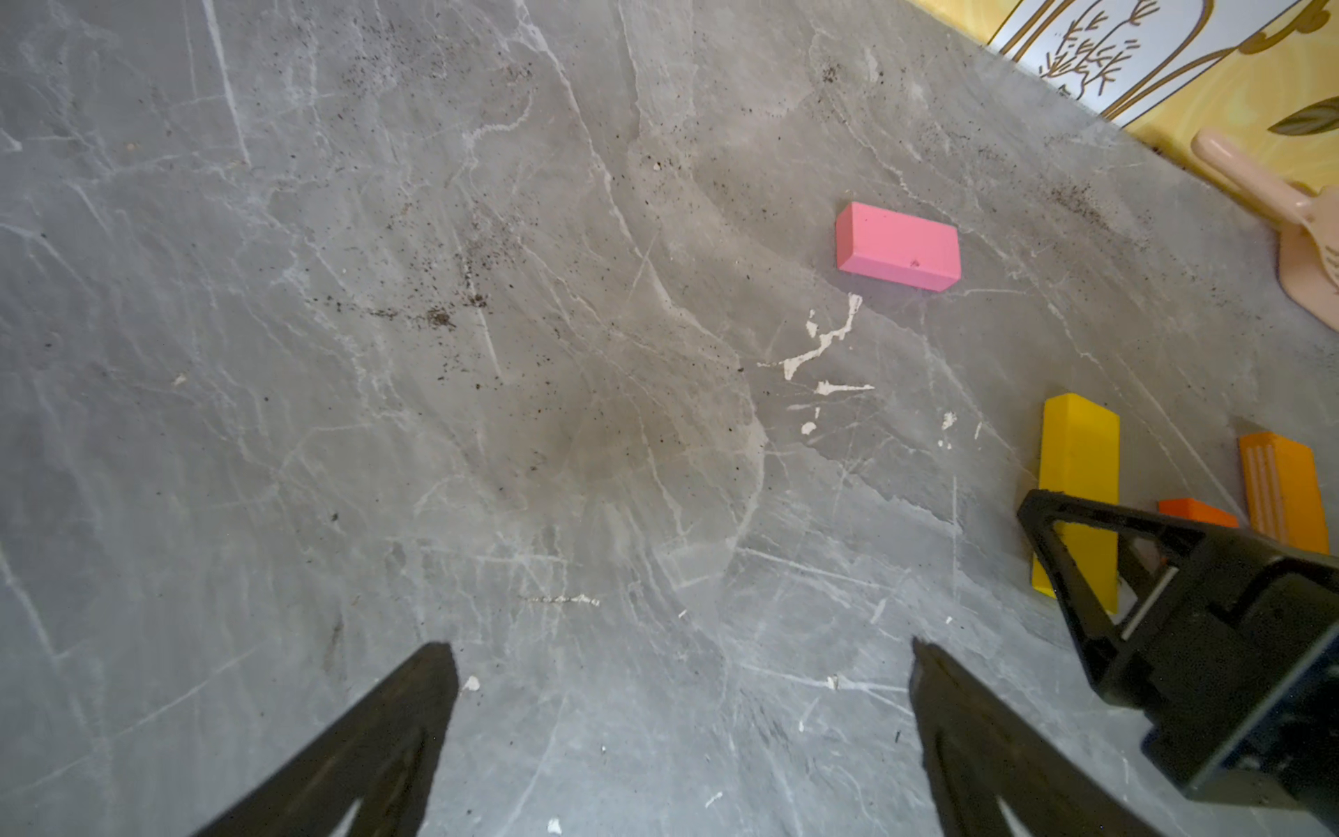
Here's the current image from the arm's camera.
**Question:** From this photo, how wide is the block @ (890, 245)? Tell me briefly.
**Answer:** Something like 3.2 cm.

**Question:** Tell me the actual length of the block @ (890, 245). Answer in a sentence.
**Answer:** It's about 6.4 cm long.

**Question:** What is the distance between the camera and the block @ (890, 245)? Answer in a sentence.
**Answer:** It's about 22.6 cm away.

